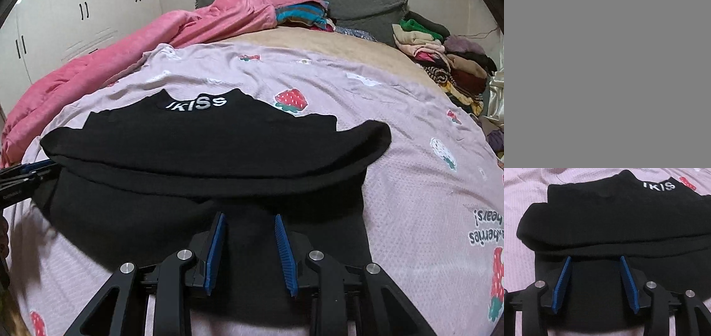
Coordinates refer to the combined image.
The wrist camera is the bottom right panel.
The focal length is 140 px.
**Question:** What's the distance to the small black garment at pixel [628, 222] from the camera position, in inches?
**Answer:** Approx. 6.7 in.

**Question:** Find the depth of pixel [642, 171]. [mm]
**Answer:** Approx. 285 mm.

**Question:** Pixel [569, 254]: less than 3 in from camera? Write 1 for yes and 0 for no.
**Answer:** 0

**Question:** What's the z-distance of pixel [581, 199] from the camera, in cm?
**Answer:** Approx. 18.2 cm.

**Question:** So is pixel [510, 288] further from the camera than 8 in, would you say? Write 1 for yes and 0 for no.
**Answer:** 0

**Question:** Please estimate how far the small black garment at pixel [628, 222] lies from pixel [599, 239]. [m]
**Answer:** Approx. 0.046 m.

